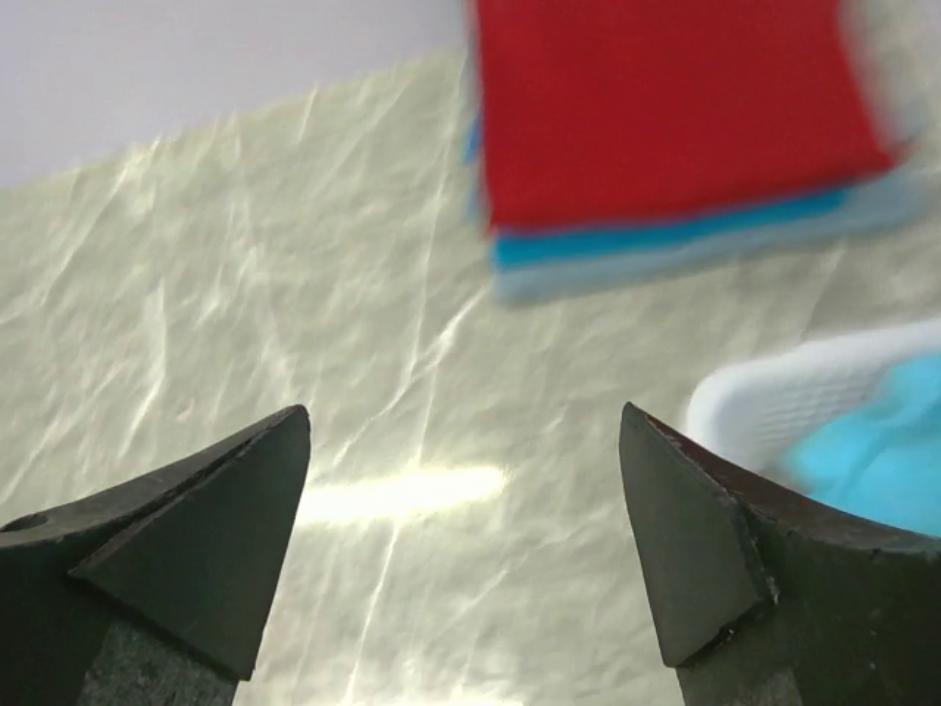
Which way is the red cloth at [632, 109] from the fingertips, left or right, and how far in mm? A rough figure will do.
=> right 102
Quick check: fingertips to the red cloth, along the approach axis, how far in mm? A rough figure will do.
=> 283
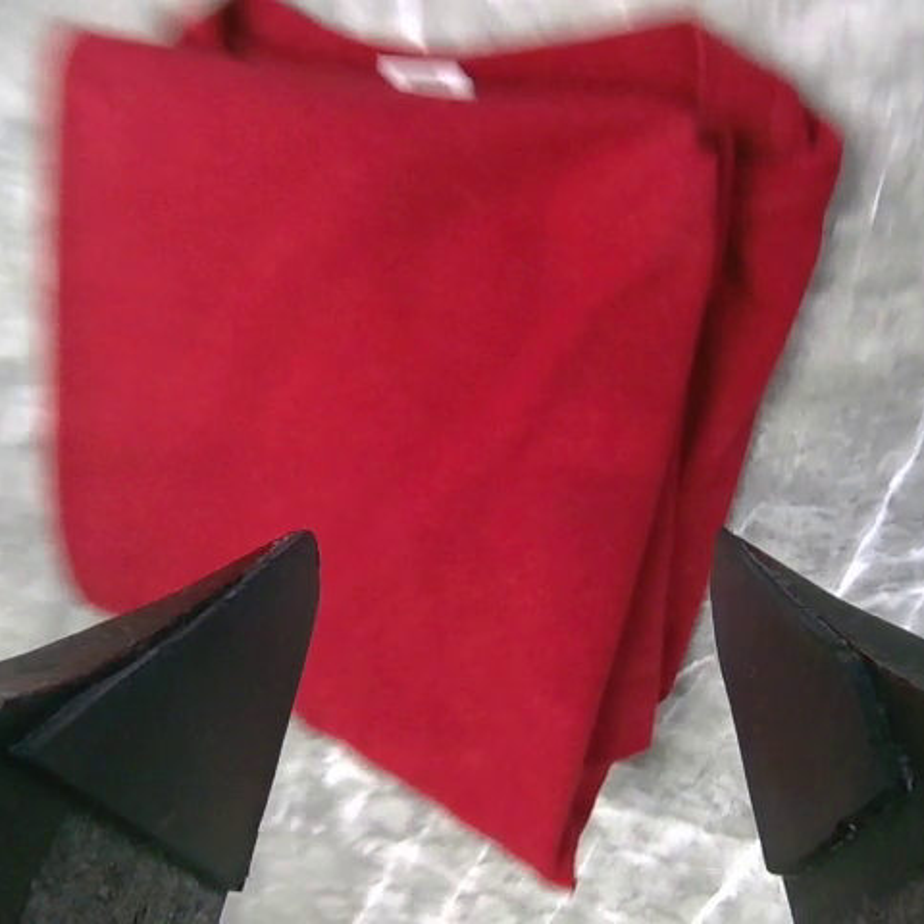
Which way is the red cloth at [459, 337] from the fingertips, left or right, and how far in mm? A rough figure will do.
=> left 17
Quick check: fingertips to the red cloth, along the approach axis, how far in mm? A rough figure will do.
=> 77
